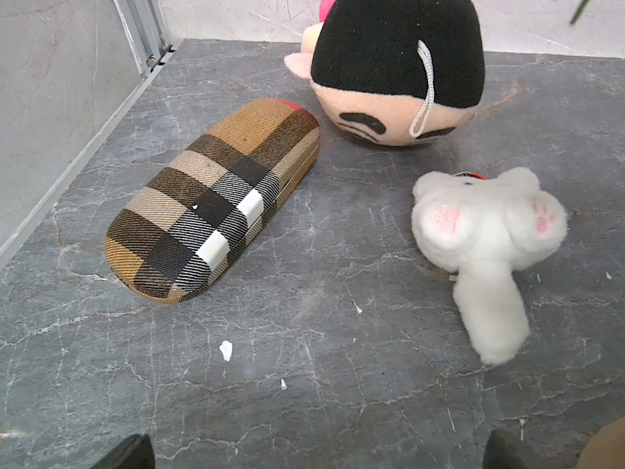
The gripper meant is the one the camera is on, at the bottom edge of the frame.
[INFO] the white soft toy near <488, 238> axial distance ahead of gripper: 4in
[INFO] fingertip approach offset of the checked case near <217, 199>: 5in
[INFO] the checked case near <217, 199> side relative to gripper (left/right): left
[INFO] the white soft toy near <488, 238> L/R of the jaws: right
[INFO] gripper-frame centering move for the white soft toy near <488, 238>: right by 3in / up by 1in
